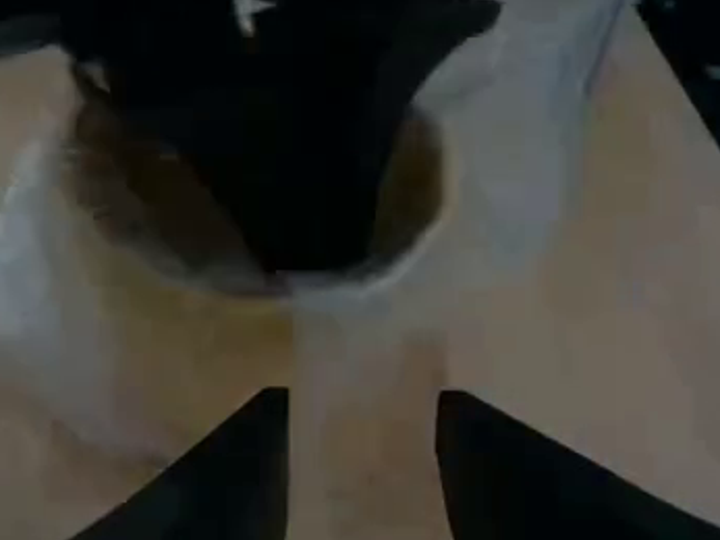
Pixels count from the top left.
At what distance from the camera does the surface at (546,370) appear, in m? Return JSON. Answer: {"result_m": 0.249}
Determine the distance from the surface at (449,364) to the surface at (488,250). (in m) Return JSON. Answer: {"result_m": 0.061}
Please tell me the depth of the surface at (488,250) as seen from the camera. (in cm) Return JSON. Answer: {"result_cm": 28.3}
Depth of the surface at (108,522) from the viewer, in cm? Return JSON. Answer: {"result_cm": 6.1}
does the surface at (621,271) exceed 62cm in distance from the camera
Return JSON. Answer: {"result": false}
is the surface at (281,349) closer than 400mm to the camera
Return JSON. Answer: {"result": true}
